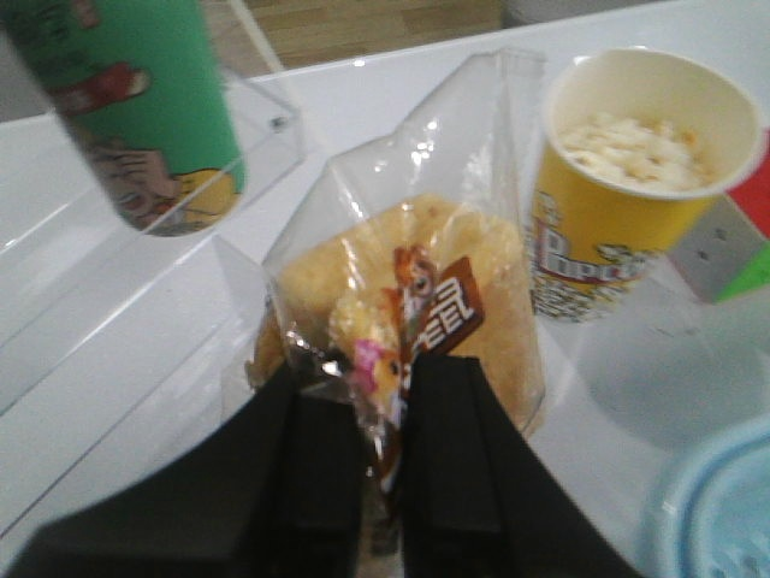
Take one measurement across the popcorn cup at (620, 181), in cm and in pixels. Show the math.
Real size ≈ 11.0 cm
Edge pixels: (545, 104), (677, 239)
Size in pixels = √((677 − 545)² + (239 − 104)²) = 189 px
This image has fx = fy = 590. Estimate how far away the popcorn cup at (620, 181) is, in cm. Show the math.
Distance = focal length × real size ÷ size in pixels = 590 × 11.0 ÷ 189 = 34.3 cm
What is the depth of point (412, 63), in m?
0.644
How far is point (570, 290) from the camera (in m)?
0.415
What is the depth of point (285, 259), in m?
0.120
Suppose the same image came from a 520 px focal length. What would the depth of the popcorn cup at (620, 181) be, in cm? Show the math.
Distance = focal length × real size ÷ size in pixels = 520 × 11.0 ÷ 189 = 30.3 cm
